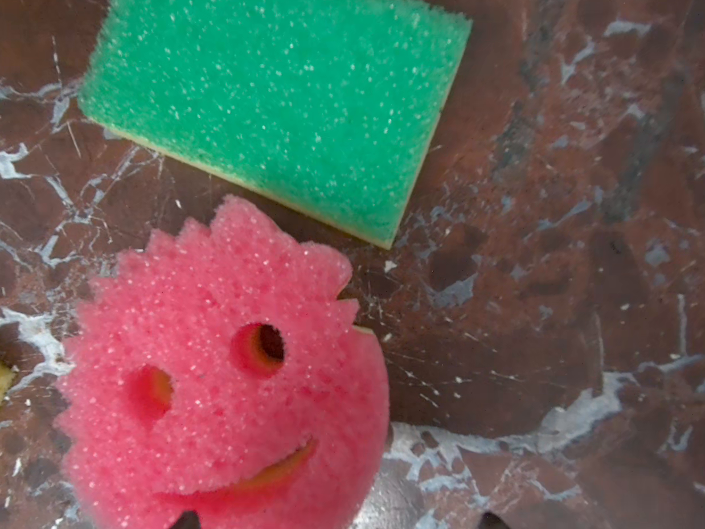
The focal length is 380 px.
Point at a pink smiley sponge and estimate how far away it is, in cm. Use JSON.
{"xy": [227, 392], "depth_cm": 11.5}
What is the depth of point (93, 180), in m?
0.152
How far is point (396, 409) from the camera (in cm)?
14.6
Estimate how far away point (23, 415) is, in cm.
15.8
